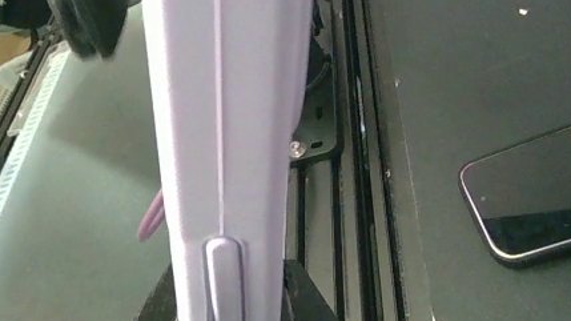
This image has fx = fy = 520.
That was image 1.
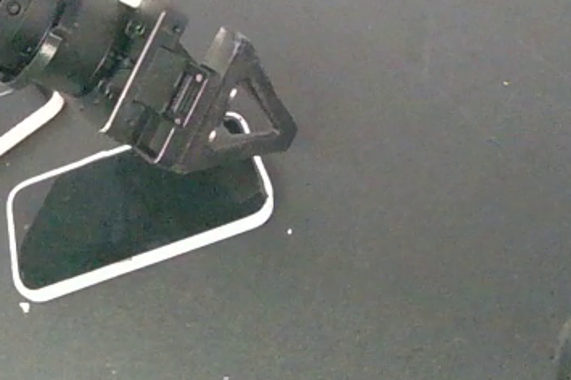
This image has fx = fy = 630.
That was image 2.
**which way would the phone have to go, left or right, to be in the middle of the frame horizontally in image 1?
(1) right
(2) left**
2

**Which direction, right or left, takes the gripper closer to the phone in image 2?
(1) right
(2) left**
2

